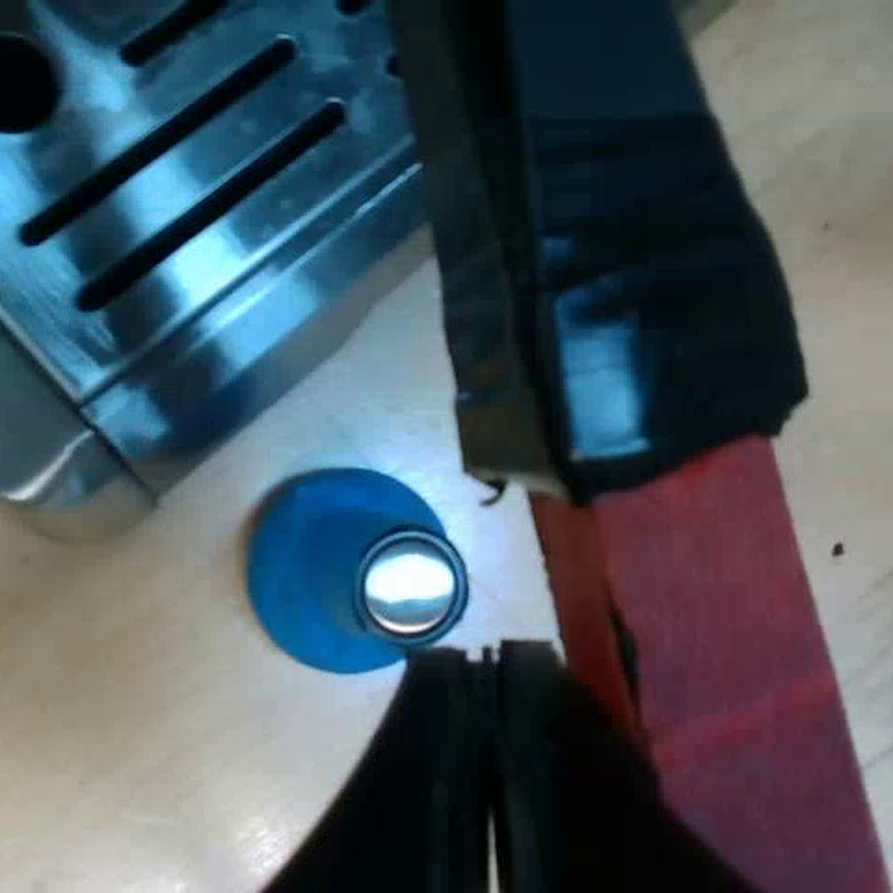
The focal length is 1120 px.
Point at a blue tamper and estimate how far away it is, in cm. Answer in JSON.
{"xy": [311, 577], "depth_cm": 26.7}
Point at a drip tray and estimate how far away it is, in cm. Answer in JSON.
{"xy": [170, 205], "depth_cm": 21.9}
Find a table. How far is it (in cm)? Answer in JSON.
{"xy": [39, 743], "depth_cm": 26.3}
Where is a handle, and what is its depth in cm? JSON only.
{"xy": [635, 352], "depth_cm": 9.2}
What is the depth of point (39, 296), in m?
0.211
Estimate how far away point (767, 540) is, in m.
0.096
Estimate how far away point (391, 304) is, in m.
0.291
